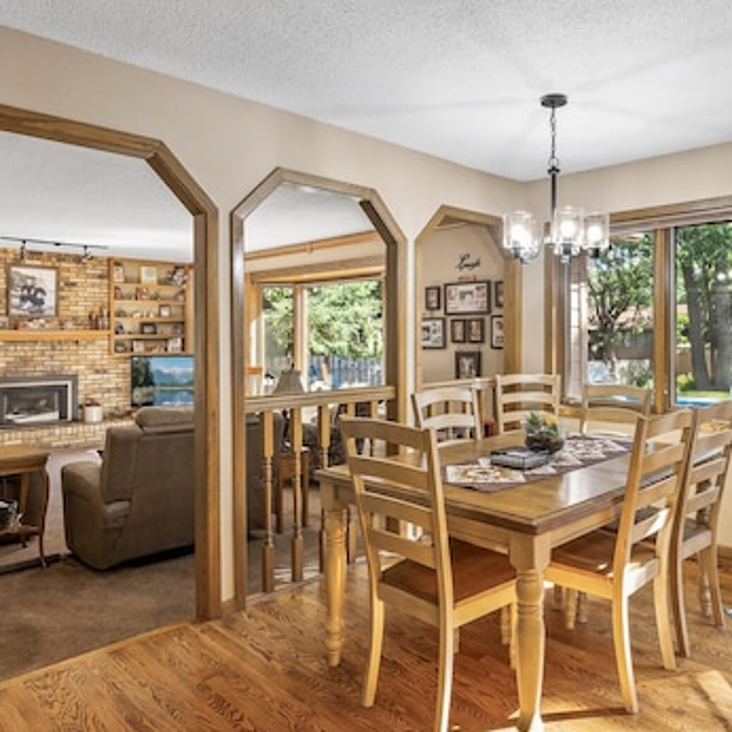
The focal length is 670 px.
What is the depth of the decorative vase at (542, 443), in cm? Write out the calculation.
Opposite edges: (524, 441), (563, 445)
Actual size ≈ 17.7 cm
Size in pixels = √((563 - 524)² + (445 - 441)²) = 39 px
Distance from the camera = focal length · actual size / size in pixels = 670 · 17.7 / 39 = 304.1 cm
